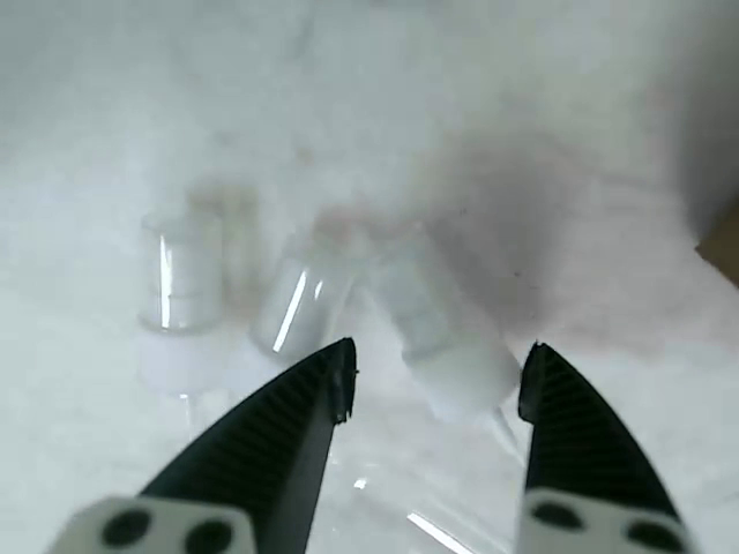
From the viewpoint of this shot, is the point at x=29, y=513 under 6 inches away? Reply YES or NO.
NO
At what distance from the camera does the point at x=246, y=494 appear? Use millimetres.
Depth: 87 millimetres.
